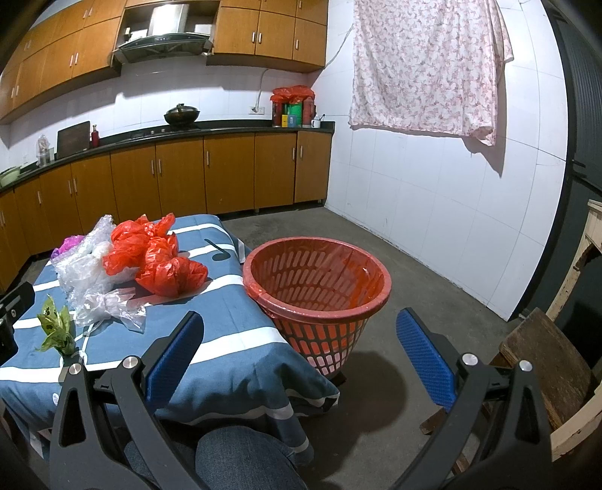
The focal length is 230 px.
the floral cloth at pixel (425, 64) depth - 95.8 centimetres
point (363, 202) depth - 184.1 centimetres
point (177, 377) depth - 7.5 centimetres
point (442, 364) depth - 6.4 centimetres
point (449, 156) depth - 107.7 centimetres
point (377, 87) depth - 136.9 centimetres
